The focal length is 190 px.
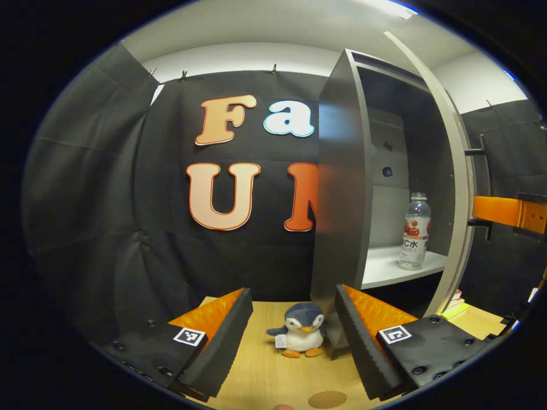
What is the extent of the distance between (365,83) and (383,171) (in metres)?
0.370

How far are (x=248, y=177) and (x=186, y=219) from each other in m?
0.357

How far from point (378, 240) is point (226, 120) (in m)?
0.883

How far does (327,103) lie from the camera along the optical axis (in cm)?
49.1

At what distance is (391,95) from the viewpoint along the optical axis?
42.4 centimetres

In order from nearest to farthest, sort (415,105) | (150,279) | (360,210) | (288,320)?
(360,210), (288,320), (415,105), (150,279)

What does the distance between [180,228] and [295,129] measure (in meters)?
0.741

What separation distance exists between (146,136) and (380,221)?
1.148m

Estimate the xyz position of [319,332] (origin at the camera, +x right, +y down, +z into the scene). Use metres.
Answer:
(0.117, 0.400, 0.374)

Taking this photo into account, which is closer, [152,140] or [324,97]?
[324,97]

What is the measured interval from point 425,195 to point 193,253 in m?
0.982

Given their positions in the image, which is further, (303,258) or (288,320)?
(303,258)

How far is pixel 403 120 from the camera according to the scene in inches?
22.43

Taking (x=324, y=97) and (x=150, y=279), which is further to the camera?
(x=150, y=279)

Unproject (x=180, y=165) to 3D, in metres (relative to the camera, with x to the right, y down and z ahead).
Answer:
(-0.441, -0.207, 0.761)

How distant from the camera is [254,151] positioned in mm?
759

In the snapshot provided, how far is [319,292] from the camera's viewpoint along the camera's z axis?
492 millimetres

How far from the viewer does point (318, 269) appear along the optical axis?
534 mm

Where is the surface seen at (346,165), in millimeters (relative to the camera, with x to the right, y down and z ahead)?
(152, -96, 353)

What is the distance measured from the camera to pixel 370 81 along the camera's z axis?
0.370 metres

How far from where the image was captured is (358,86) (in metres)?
0.266

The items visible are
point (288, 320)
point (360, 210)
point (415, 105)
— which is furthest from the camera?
point (415, 105)

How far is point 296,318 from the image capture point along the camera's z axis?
0.351 metres
